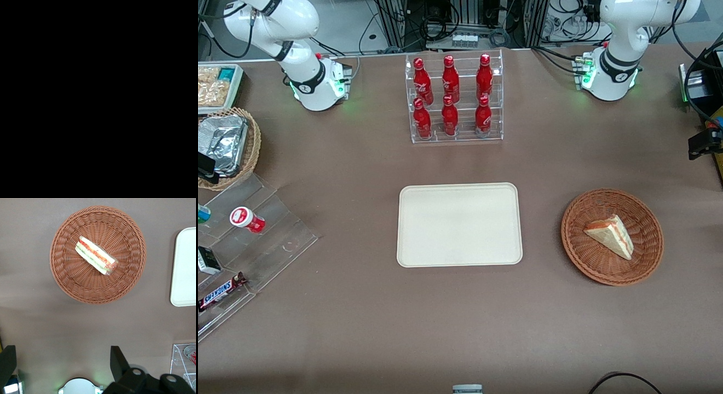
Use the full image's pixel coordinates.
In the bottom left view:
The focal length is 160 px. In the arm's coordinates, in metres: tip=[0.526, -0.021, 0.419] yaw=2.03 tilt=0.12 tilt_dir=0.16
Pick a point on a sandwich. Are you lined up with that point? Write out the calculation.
Sandwich: pixel (94, 256)
Spot straight below the gripper: (76, 278)
Gap right in the image ≈ 0.055 m
Gap up in the image ≈ 0.080 m
Image right, in the arm's axes = (cos(yaw), sin(yaw)) = (cos(2.03), sin(2.03)) = (-0.443, 0.896)
Image up, in the arm's axes = (-sin(yaw), cos(yaw)) = (-0.896, -0.443)
Move = gap right * image right + gap up * image up = 0.055 * (-0.443, 0.896) + 0.080 * (-0.896, -0.443) = (-0.096, 0.014) m
Goal = tip + move = (0.526, -0.021) + (-0.096, 0.014) = (0.430, -0.007) m
Distance to move = sqrt((-0.096)^2 + 0.014^2) = 0.097 m
Lined up (within 0.02 m)? 0.097 >= 0.02, so no
